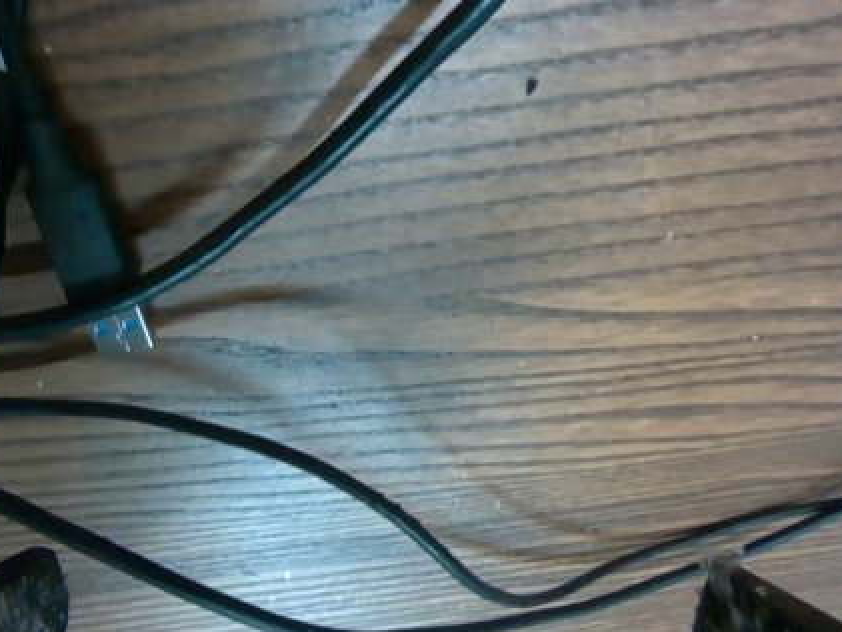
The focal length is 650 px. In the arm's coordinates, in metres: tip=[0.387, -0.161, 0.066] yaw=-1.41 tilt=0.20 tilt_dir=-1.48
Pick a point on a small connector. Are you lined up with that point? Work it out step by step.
Small connector: pixel (119, 333)
Where the gripper would land: (326, 367)
Offset right in the picture ≈ -0.045 m
Offset up in the picture ≈ 0.015 m
Picture right, in the arm's axes = (cos(yaw), sin(yaw)) = (cos(-1.41), sin(-1.41)) = (0.160, -0.987)
Picture up, in the arm's axes = (-sin(yaw), cos(yaw)) = (0.987, 0.160)
Move = offset right · picture right + offset up · picture up = -0.045 · (0.160, -0.987) + 0.015 · (0.987, 0.160) = (0.008, 0.047) m
Goal = tip + move = (0.387, -0.161) + (0.008, 0.047) = (0.395, -0.114) m
Length of the move = √(0.008² + 0.047²) = 0.048 m
Lined up (within 0.02 m)? 0.048 ≥ 0.02, so no
